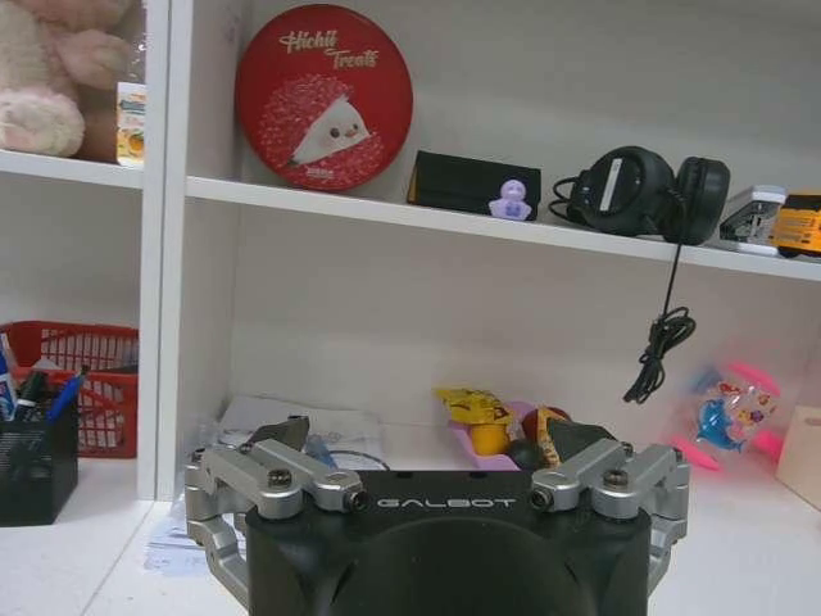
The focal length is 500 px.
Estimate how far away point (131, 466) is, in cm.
59.9
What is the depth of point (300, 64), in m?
0.605
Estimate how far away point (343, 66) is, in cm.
60.9
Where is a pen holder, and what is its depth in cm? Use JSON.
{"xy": [37, 438], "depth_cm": 46.4}
